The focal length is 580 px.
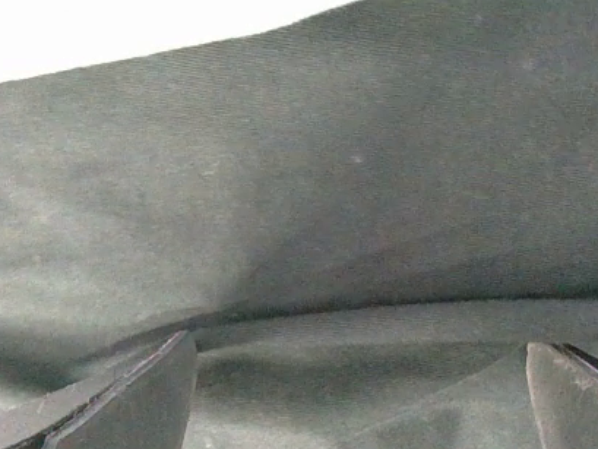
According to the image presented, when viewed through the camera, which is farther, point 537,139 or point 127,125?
point 127,125

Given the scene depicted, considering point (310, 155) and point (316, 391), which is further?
point (316, 391)

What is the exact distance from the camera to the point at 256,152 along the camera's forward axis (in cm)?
14.3

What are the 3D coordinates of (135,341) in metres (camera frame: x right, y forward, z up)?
(-0.050, 0.182, -0.036)

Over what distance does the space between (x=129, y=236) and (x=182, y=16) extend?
0.065 metres

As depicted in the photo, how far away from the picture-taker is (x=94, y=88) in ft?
0.482

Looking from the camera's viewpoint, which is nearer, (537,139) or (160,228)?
(537,139)

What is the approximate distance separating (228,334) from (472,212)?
78 millimetres

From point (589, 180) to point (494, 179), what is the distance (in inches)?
0.82

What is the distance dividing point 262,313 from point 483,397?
2.67 inches

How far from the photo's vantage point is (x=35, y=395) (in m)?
0.204

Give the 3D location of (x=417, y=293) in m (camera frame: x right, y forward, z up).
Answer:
(0.031, 0.148, -0.018)

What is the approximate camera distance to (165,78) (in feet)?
0.463

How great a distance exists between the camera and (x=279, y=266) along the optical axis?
6.15 inches

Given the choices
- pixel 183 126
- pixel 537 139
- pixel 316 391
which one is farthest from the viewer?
pixel 316 391

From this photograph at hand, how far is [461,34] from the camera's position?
0.120m

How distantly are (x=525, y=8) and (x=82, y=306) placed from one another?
0.146 m

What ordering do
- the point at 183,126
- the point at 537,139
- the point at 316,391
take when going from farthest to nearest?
the point at 316,391
the point at 183,126
the point at 537,139

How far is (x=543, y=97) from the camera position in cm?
12.0

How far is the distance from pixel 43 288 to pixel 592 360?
0.155m

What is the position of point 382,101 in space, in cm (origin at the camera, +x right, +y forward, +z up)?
(1.9, 13.0, 2.7)

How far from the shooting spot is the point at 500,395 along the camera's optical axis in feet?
0.507

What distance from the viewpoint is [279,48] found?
5.17 inches
